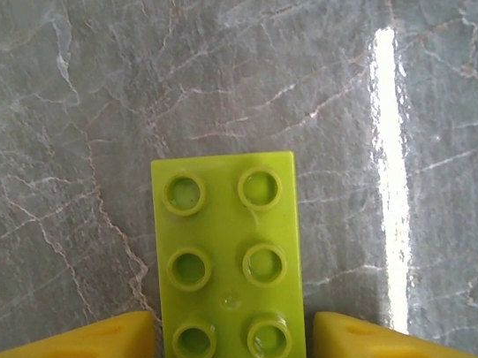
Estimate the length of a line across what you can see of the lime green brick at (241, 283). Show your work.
True size ≈ 3.1 cm
Endpoints: (160, 288), (300, 280)
Apparent size = √((300 − 160)² + (288 − 280)²) = 140 px
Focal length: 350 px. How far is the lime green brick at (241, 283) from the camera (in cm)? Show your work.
Distance from the camera = focal length × true size / apparent size = 350 × 3.1 / 140 = 7.8 cm
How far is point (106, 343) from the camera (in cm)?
7.2
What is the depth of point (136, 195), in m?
0.097
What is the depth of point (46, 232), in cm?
9.9
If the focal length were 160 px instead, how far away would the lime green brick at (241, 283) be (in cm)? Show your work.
Distance from the camera = focal length × true size / apparent size = 160 × 3.1 / 140 = 3.5 cm
